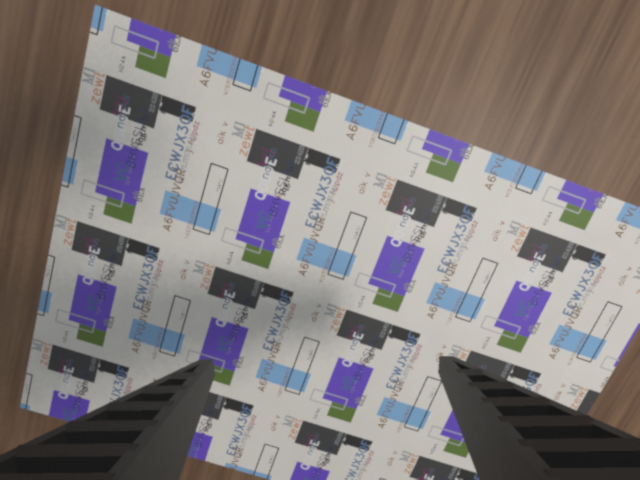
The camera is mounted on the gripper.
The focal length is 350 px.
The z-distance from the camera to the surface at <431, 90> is 0.158m.
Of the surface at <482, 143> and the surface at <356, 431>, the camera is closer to the surface at <482, 143>.
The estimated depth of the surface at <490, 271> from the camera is 0.176m.
